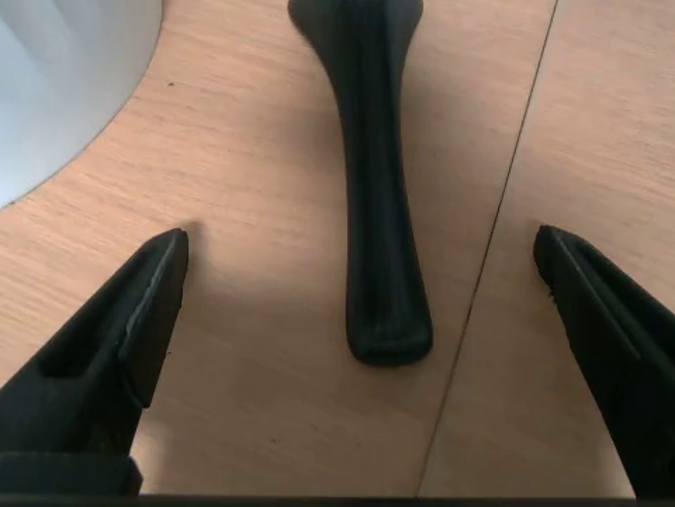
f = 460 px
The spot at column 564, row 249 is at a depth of 4.5 inches.
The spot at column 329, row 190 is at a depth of 5.9 inches.
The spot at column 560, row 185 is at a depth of 5.9 inches.
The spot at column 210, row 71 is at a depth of 6.5 inches.
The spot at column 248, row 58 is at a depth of 6.5 inches.
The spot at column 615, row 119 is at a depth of 6.2 inches.
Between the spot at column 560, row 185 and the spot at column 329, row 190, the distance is 2.9 inches.
